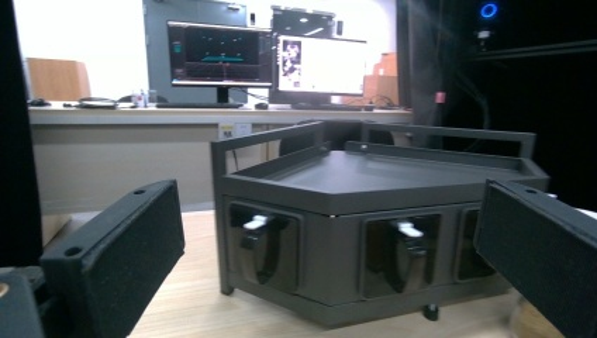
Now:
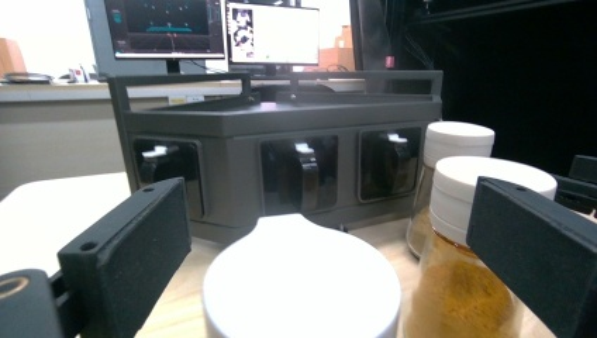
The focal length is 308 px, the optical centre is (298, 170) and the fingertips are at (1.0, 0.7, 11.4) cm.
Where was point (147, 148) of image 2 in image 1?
[247, 218]
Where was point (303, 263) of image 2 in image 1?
out of view
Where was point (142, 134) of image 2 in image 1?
[240, 200]
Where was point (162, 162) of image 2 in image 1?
[261, 233]
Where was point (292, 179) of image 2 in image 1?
[390, 258]
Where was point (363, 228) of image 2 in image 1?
[453, 306]
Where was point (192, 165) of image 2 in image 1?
[281, 231]
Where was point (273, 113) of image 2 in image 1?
[380, 191]
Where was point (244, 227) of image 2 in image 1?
[339, 306]
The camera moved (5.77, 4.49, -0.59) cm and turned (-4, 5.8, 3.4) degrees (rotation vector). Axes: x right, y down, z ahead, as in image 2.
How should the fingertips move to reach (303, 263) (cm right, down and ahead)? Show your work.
In image 1: out of view, so can't triangulate
Depth by eye ≈ 8.6 cm
Right of the camera = (x - centre x) * depth / focal length = (303 - 298) * 8.6 / 308 = 0.1 cm
Down from the camera = (y - centre y) * depth / focal length = (263 - 170) * 8.6 / 308 = 2.6 cm
From the fingertips = (right, down, depth) - fingertips = (0.1, 2.6, 8.6) - (1.0, 0.7, 11.4) = (-0.9, 1.9, -2.8) cm
If I closed now, would that point be between the fingertips? maybe
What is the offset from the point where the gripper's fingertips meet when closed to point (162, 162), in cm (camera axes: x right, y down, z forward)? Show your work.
In image 1: (261, 233)
Lens distortion: small
With the camera's turn undone = (261, 233) rotated by (4, -5.8, -3.4) degrees = (233, 215)
Parallax in x = 233 - 162 = 71 px
Pixels from centre = 233 - 298 = -65 px
Depth = (focal length * move right - pixels from centre * move ahead) / parallax = (308 * 5.77 - (-65) * (-0.59)) / 71 = (1777.16 - 38.35) / 71 = 1738.81 / 71 = 24.5 cm
Right of the camera = (x - centre x) * depth / focal length = (162 - 298) * 24.5 / 308 = -10.8 cm
Down from the camera = (y - centre y) * depth / focal length = (162 - 170) * 24.5 / 308 = -0.6 cm
From the fingertips = (right, down, depth) - fingertips = (-10.8, -0.6, 24.5) - (1.0, 0.7, 11.4) = (-11.8, -1.3, 13.1) cm
If I closed now, would that point be between the fingertips? no
